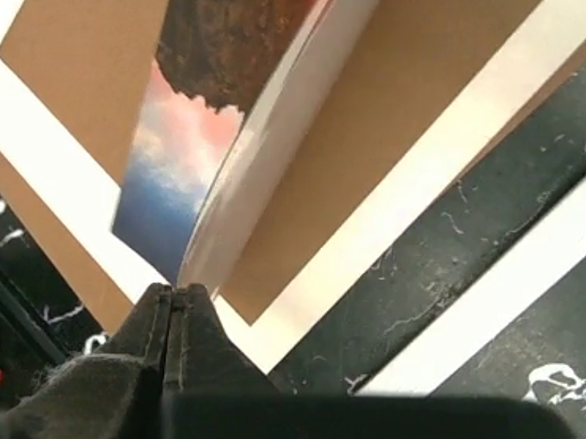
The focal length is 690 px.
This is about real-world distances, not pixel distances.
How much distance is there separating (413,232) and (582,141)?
87 mm

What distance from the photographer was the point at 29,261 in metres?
0.458

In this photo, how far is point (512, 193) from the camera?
0.336 metres

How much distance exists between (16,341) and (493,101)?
34.9 cm

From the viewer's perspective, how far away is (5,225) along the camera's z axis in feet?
1.519

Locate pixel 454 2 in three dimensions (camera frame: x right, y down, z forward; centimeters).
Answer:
(7.4, -10.2, 33.2)

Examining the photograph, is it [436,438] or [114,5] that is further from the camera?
[114,5]

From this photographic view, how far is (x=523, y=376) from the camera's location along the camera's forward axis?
1.131 ft

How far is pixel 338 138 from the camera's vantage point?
14.18 inches

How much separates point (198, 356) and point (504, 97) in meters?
0.268

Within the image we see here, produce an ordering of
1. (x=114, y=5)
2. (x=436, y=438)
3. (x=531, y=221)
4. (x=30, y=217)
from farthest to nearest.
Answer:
(x=30, y=217), (x=114, y=5), (x=531, y=221), (x=436, y=438)

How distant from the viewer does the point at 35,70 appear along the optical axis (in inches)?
17.00

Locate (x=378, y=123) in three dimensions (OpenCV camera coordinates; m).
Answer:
(0.041, -0.048, 0.351)

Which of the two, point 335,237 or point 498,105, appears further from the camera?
point 335,237

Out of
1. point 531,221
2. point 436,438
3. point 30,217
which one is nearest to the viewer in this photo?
point 436,438

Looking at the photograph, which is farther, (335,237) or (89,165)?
(89,165)

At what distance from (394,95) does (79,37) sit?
0.202 metres

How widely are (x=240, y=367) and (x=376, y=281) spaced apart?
27.6 centimetres

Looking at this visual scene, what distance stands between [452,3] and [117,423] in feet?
0.996

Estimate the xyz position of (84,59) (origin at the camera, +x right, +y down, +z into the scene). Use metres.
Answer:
(-0.131, -0.101, 0.416)

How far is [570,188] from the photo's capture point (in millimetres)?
328

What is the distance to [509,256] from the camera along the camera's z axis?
13.32 inches

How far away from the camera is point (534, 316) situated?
0.340 metres
